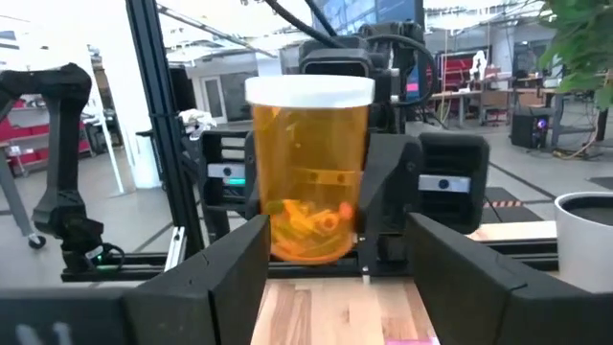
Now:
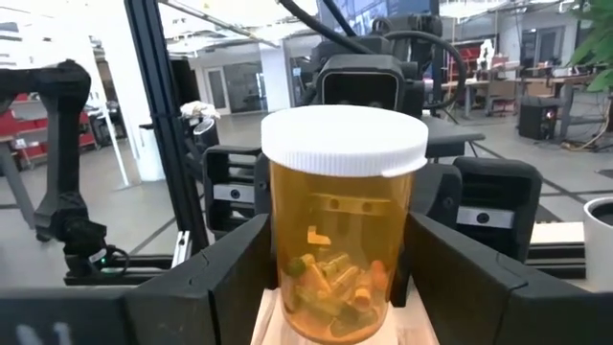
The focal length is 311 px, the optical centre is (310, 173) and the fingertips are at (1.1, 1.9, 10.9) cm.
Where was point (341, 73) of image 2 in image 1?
[319, 62]
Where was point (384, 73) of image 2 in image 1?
[355, 61]
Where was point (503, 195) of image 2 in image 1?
[460, 165]
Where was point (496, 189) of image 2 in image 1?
[454, 159]
